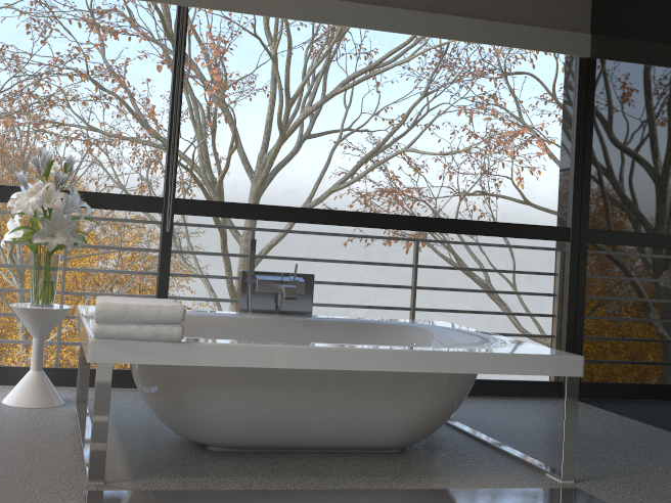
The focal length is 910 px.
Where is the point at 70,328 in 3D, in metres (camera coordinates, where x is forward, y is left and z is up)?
(35.04, 10.33, -3.01)

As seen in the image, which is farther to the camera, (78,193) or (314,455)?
(78,193)

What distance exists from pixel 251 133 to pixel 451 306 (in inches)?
84.8

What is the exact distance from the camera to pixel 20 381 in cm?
445

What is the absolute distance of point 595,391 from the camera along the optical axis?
5.68m

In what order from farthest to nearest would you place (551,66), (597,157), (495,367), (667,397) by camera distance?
(551,66), (597,157), (667,397), (495,367)

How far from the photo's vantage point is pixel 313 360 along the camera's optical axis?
340cm

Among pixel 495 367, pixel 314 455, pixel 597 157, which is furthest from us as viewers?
pixel 597 157

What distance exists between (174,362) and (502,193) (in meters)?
5.05

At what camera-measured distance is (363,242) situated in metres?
7.11

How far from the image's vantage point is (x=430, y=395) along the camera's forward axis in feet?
12.5

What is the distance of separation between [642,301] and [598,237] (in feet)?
1.87

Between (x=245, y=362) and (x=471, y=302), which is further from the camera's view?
(x=471, y=302)

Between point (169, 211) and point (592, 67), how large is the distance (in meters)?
2.85

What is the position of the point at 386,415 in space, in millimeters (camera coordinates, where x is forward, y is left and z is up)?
(3807, -205, -672)

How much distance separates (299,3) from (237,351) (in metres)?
2.68

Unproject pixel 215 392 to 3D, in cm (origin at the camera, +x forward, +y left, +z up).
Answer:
(355, 47, -55)

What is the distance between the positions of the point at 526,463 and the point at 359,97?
156 inches

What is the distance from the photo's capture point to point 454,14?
5.58 m

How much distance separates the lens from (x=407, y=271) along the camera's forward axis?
7.31 metres

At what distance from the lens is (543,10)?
18.9ft

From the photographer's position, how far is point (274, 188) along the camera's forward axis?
6940 millimetres

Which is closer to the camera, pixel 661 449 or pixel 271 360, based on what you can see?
pixel 271 360
